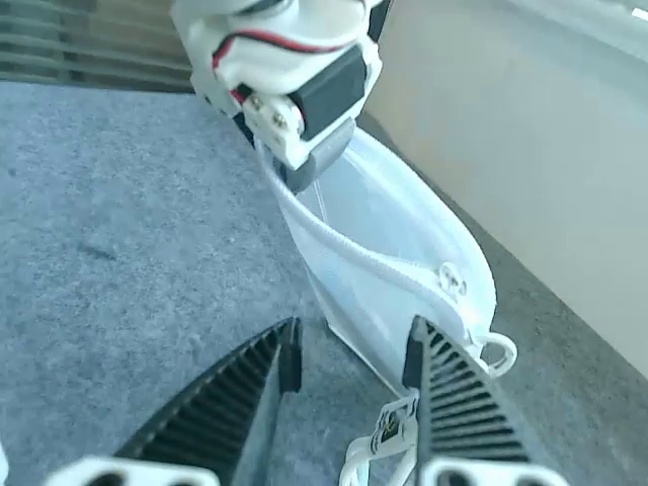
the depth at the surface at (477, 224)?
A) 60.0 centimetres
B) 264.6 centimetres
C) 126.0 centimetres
A

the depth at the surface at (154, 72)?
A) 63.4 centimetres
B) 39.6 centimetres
A

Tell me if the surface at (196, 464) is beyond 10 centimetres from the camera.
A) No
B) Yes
A

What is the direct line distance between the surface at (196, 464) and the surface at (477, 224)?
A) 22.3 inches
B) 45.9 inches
A

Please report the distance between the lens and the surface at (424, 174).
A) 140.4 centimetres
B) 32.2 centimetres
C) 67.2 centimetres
C

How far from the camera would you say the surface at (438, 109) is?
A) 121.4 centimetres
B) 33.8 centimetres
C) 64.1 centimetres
C

